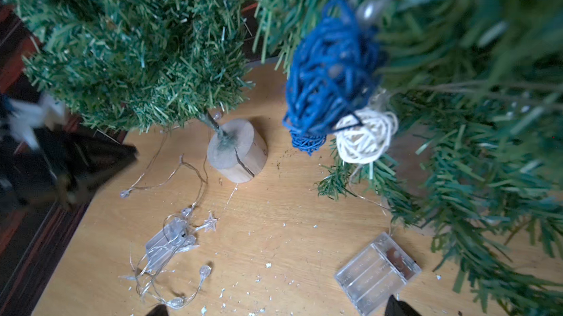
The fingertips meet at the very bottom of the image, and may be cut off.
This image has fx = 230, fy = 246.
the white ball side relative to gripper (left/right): right
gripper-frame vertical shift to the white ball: 5.6 centimetres up
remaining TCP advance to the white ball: 4.5 centimetres
